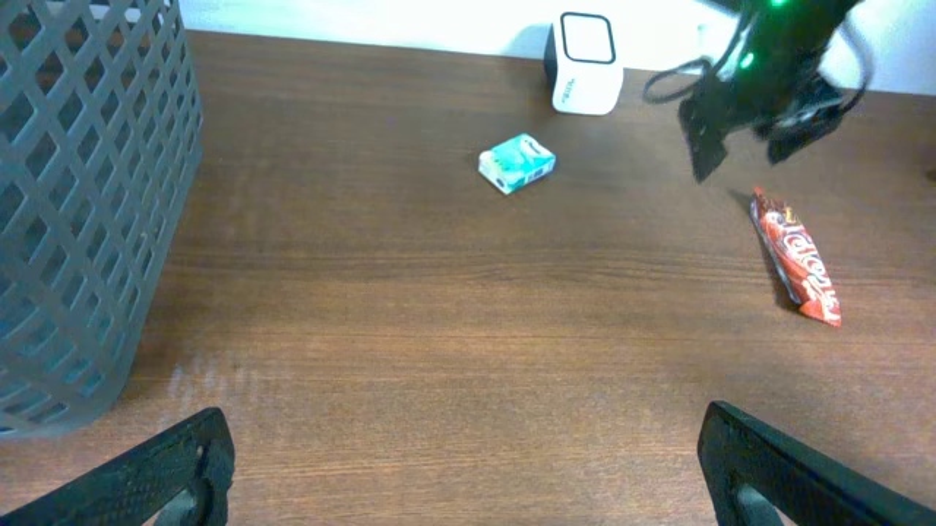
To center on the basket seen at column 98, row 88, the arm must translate left.
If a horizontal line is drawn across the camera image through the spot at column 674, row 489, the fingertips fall above it.
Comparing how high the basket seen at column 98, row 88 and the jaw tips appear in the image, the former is higher.
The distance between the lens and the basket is 276 mm.
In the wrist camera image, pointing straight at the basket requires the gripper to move up.
